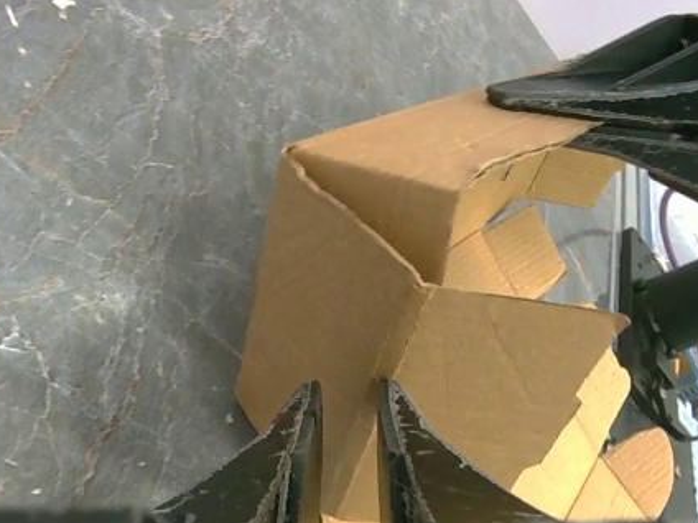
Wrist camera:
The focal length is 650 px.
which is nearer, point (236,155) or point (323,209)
point (323,209)
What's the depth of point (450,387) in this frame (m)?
0.160 m
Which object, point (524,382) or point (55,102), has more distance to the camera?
point (55,102)
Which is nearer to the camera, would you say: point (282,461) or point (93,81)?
point (282,461)
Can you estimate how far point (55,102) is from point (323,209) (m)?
0.111 m
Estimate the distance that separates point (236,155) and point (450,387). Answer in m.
0.144 m
